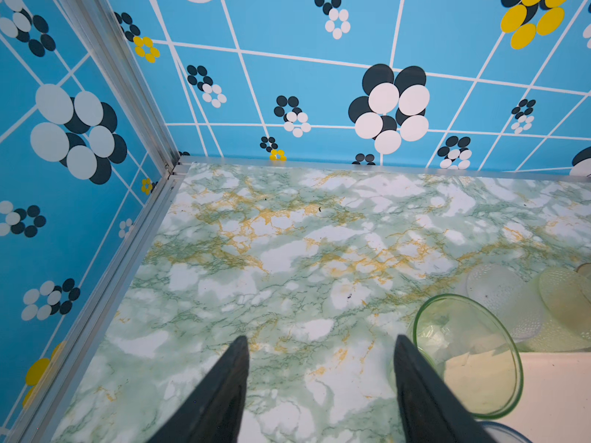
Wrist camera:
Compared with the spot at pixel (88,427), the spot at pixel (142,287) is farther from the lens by 84 mm.
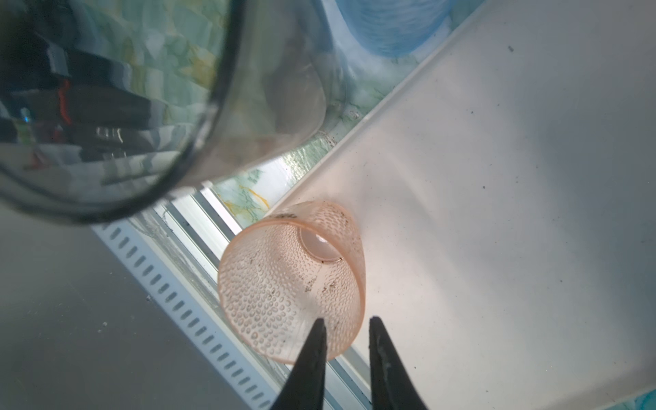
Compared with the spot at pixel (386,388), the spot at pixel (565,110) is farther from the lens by 81 mm.
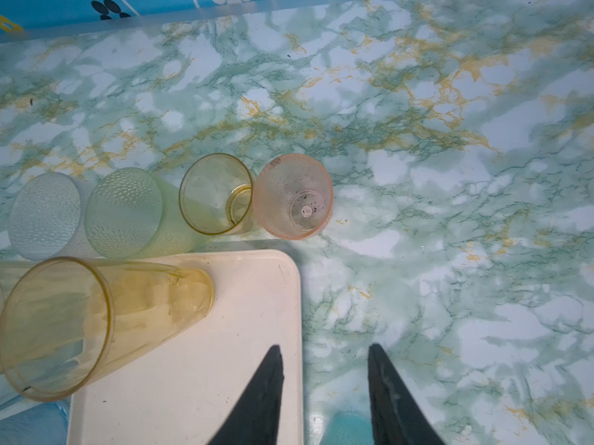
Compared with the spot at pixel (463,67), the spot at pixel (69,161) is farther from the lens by 82 mm.
